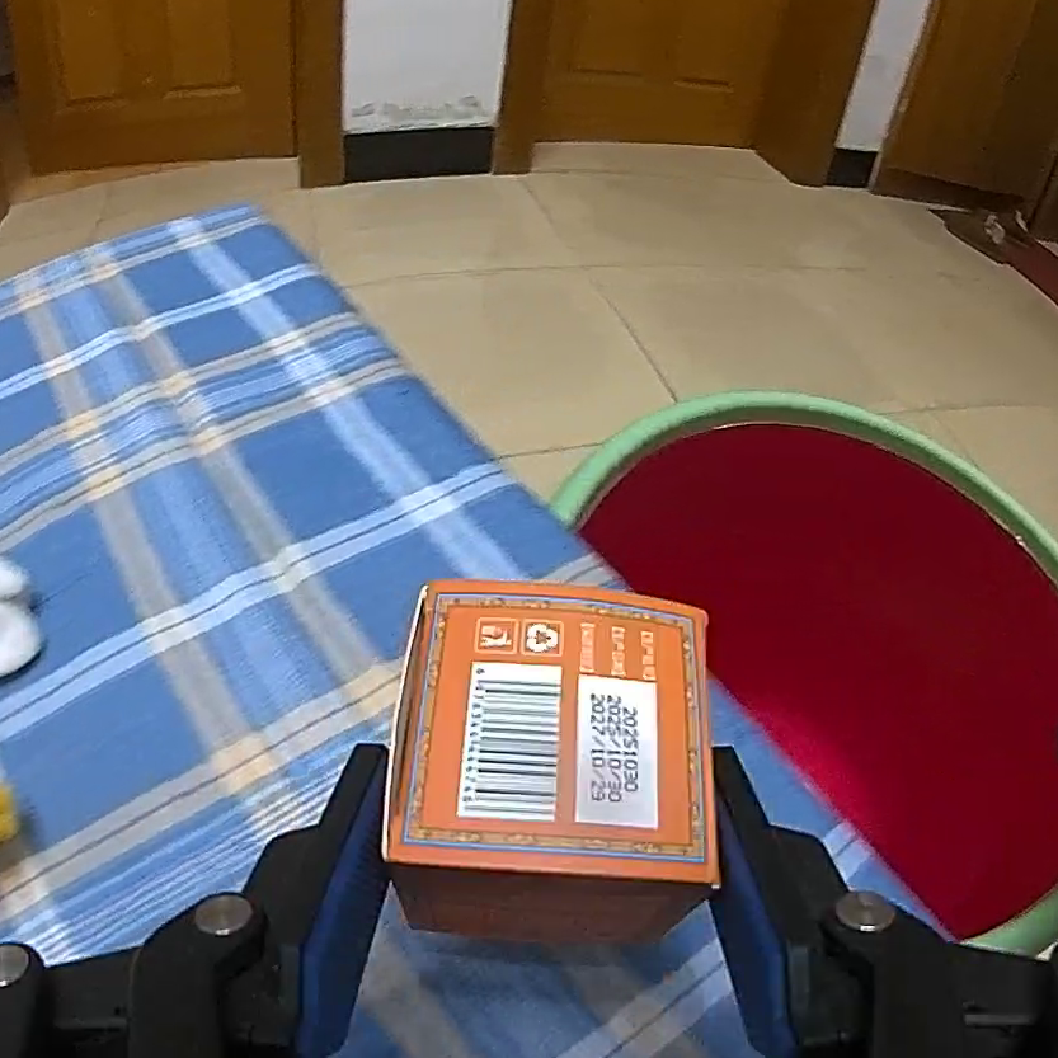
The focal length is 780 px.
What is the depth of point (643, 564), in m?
0.348
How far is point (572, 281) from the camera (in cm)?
141.3
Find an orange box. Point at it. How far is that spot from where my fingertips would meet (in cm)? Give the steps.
Where the fingertips would meet: at (552, 769), depth ≈ 13.1 cm
Orange box: at (550, 804), depth ≈ 9.5 cm
Forward = object depth - fingertip depth = 9.5 - 13.1 = -3.6 cm
Right of the fingertips ≈ 0.0 cm
Down from the fingertips ≈ -0.5 cm
Straight-line distance = sqrt(forward^2 + right^2 + down^2) = sqrt((-3.6)^2 + 0.0^2 + (-0.5)^2) = 3.6 cm
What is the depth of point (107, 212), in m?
1.458
